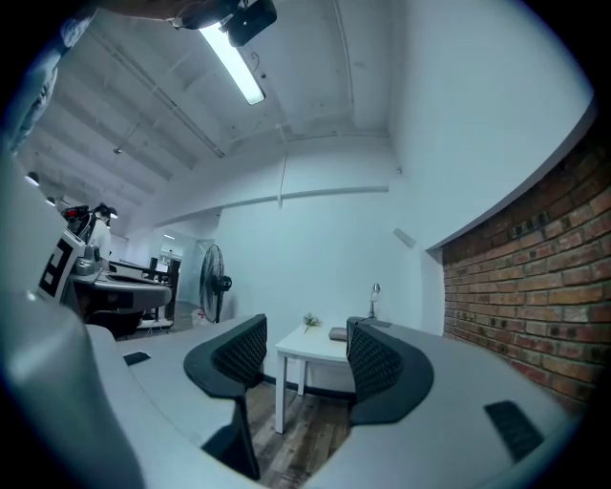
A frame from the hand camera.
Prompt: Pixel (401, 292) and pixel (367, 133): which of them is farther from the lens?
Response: pixel (367, 133)

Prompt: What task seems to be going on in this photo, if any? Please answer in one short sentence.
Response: No clear task is visible; the camera is simply viewing an office space with desks and a small table.

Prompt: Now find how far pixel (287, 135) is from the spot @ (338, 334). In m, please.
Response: 2.51m

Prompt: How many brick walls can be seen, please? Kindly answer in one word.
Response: One

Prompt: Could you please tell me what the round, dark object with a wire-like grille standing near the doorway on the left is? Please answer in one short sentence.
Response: It is a large standing fan.

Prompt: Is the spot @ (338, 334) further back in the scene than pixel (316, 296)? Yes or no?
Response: no

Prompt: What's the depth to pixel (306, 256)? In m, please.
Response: 1.40m

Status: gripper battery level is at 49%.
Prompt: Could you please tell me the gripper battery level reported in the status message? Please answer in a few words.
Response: It is 49%.

